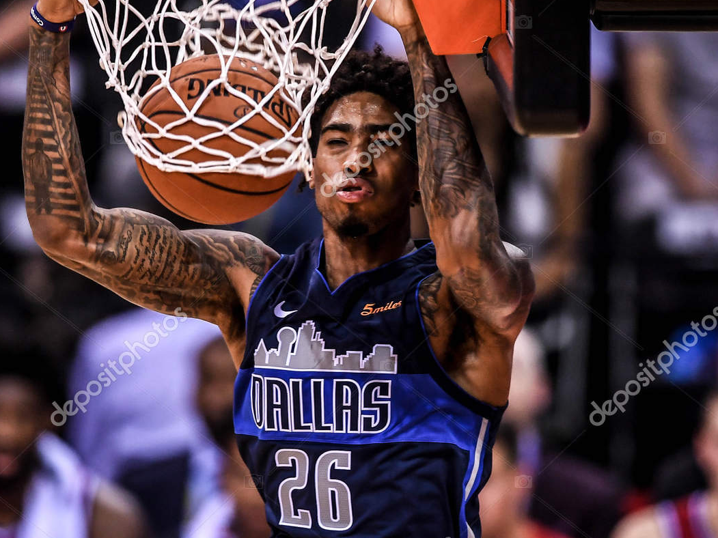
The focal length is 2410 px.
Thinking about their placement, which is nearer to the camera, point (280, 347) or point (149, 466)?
point (280, 347)

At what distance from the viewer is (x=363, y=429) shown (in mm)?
5151

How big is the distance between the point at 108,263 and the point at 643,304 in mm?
3436

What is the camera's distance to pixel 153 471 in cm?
822

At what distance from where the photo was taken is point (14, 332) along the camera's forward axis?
841 cm

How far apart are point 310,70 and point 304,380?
2.62ft

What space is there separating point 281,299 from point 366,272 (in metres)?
0.22

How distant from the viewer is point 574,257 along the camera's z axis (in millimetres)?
8510

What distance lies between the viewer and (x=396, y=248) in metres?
5.51

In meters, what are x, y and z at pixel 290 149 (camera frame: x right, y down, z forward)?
(-0.15, -0.27, 5.45)

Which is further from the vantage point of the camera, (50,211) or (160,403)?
(160,403)

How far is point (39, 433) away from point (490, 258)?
364cm

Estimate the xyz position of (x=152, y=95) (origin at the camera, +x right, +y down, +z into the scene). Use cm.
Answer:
(-47, -39, 545)

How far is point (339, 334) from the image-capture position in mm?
5300

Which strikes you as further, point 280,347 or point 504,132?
point 504,132

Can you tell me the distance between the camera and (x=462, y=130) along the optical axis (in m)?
4.85

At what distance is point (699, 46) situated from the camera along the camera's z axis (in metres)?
8.93

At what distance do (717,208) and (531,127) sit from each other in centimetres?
485

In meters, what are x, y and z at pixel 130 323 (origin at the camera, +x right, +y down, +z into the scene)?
(-0.82, 0.20, 8.62)

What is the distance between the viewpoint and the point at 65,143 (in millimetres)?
5368

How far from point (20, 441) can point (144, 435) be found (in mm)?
466
